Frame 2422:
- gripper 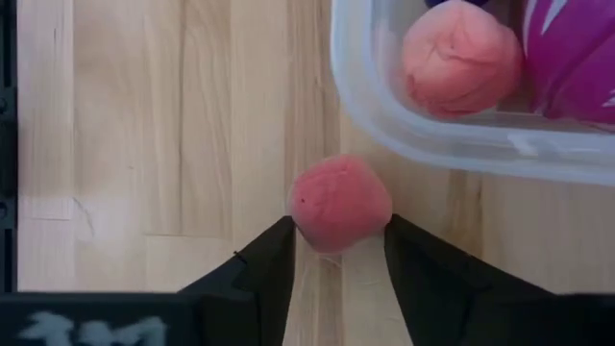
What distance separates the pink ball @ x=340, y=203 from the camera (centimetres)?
9.3 cm
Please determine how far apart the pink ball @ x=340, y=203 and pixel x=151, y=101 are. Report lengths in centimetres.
10.7 cm
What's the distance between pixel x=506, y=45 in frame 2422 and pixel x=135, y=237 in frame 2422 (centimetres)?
16.1 cm
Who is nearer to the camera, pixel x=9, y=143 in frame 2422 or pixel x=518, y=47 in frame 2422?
Pixel x=518, y=47 in frame 2422
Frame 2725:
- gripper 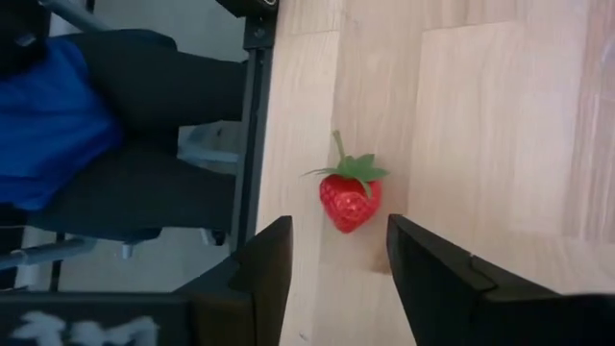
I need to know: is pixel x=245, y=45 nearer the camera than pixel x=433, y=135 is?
No
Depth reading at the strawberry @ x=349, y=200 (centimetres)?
14.5 cm
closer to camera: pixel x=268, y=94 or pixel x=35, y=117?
Pixel x=268, y=94
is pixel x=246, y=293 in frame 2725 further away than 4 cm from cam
Yes
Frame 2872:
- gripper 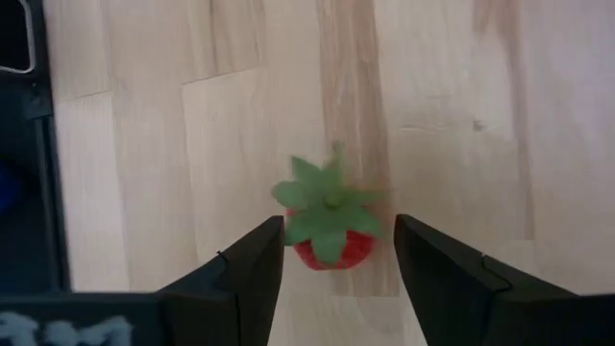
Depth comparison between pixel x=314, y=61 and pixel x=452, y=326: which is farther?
Pixel x=314, y=61
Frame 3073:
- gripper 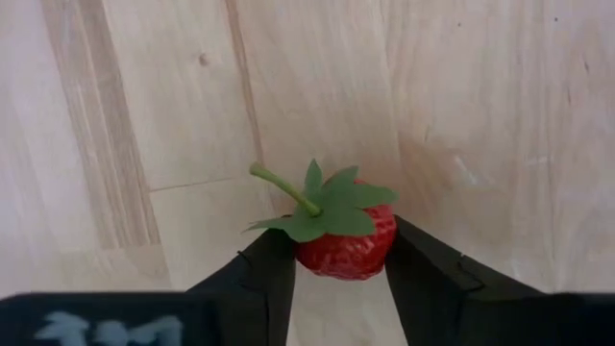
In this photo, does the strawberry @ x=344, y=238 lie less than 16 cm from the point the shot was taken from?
Yes
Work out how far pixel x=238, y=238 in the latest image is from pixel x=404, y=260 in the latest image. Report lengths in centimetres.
6.2 cm
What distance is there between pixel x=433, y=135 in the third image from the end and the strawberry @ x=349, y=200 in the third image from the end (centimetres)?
5.8 cm
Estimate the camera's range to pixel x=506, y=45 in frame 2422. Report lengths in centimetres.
7.3 cm
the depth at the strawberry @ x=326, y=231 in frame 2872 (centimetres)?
11.2 cm
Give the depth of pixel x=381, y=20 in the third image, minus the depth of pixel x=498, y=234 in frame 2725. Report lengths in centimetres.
-2.7 cm
